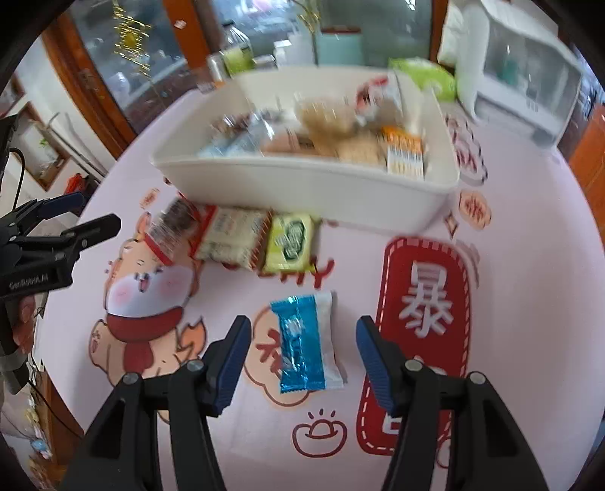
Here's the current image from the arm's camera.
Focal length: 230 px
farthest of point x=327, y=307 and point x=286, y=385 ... Point x=327, y=307.
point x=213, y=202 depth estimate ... 26.1 centimeters.
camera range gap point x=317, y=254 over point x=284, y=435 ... 7.0 centimeters.
